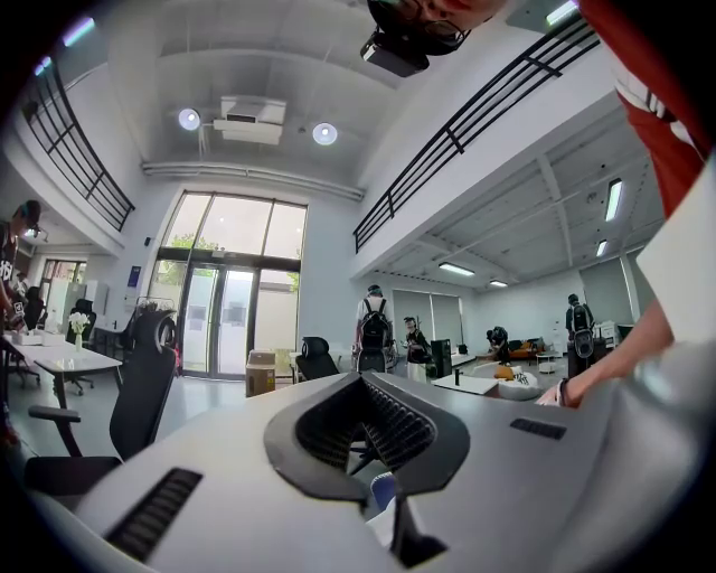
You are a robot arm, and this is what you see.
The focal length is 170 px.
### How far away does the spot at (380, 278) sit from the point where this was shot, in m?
roughly 4.71 metres

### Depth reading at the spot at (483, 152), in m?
roughly 1.33 metres

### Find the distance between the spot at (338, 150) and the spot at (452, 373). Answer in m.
roughly 7.50 metres

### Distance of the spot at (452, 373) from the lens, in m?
roughly 4.55 metres

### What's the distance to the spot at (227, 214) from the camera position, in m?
roughly 3.53 metres

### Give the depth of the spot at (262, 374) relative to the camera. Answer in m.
roughly 2.52 metres

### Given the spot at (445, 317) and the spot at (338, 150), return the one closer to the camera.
the spot at (338, 150)

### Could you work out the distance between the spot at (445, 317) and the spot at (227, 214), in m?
roughly 7.61 metres

